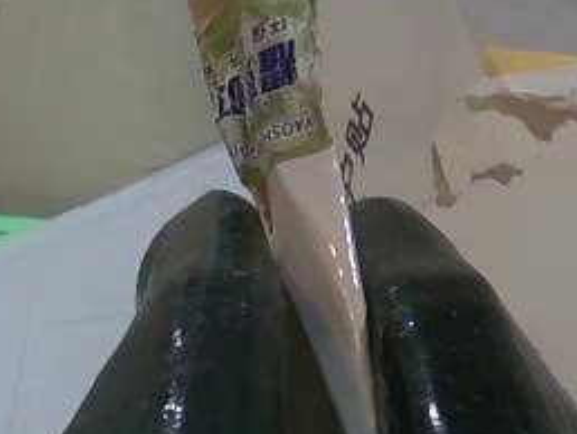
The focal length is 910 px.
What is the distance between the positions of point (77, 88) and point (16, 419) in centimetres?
65.3

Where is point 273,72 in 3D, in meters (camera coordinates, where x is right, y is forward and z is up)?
(-0.002, 0.089, 0.014)

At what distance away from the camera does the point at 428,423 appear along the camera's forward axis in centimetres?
6.4

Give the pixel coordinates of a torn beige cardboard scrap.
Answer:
[403, 128]

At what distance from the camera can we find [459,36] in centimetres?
15.5

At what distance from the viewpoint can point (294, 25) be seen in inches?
3.56

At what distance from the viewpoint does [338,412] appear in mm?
75

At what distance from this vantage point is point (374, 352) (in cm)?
7.2

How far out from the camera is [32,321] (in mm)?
442

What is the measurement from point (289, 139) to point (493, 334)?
29 mm

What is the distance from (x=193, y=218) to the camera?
0.084 meters

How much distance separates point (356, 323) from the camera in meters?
0.075

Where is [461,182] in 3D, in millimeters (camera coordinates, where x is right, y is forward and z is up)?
(27, 146, 6)
